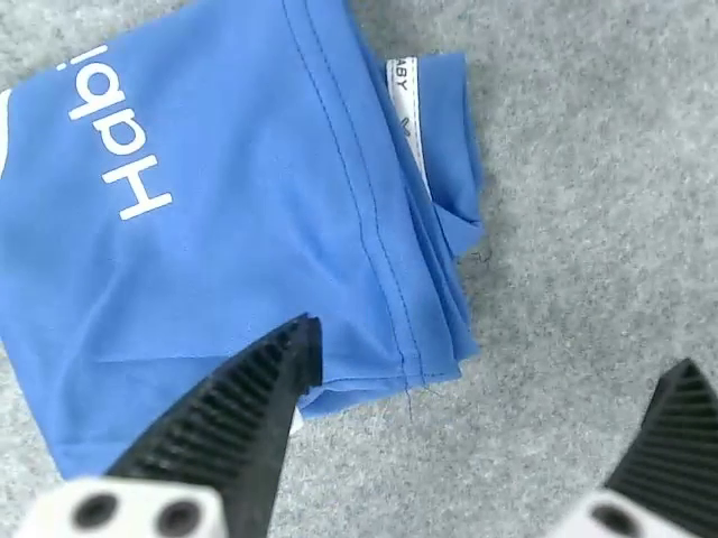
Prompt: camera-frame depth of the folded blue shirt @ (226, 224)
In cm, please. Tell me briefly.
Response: Estimated at 16.9 centimeters.

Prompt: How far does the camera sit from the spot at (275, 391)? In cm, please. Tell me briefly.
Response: Roughly 10.5 centimeters from the viewpoint.

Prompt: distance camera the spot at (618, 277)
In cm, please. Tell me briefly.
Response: 18.9 centimeters from the camera.

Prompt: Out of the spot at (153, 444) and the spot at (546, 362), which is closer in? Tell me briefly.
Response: The spot at (153, 444) is closer.

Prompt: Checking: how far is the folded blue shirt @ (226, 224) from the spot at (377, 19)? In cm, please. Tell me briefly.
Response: Approximately 8.5 centimeters.

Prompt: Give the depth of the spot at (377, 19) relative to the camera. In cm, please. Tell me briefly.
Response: I'd estimate 17.0 centimeters.

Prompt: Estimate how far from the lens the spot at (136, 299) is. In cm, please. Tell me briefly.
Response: Maybe 17.6 centimeters.

